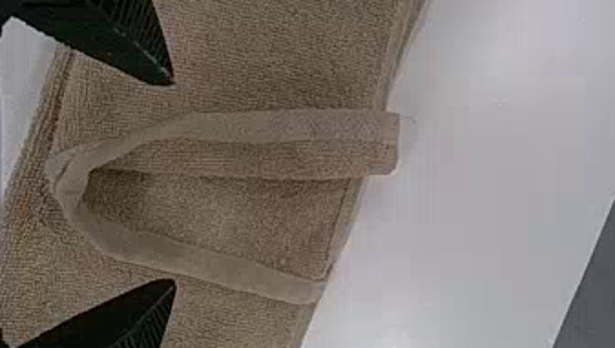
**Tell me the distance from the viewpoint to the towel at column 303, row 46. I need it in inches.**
8.6 inches

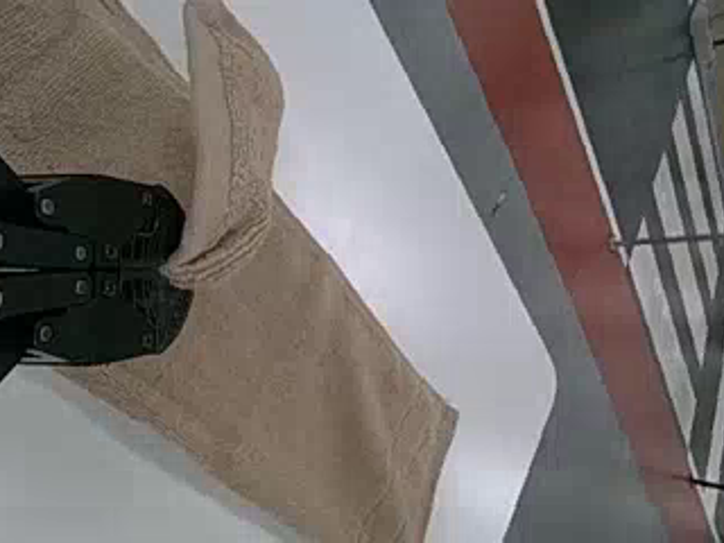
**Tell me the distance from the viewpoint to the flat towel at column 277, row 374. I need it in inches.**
13.6 inches

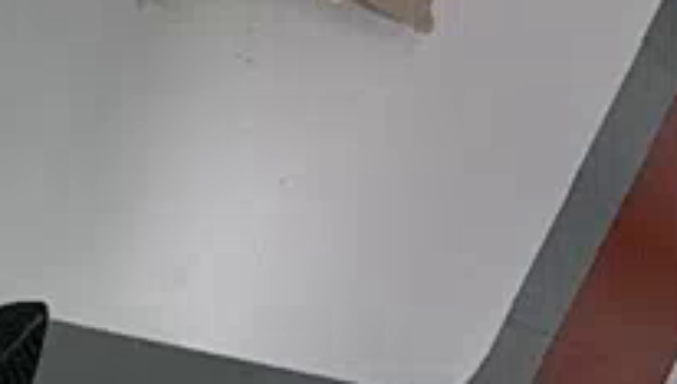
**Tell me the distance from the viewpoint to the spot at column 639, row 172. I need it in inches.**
81.6 inches

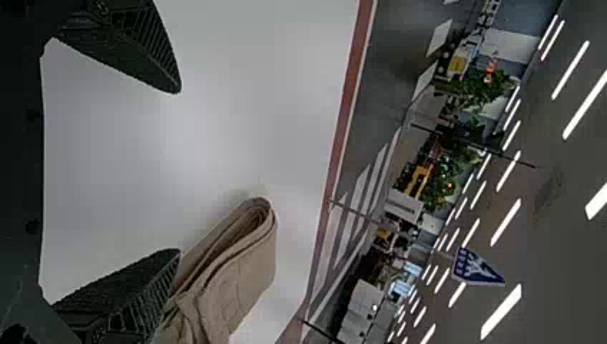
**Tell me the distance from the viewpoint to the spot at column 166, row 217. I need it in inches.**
12.1 inches

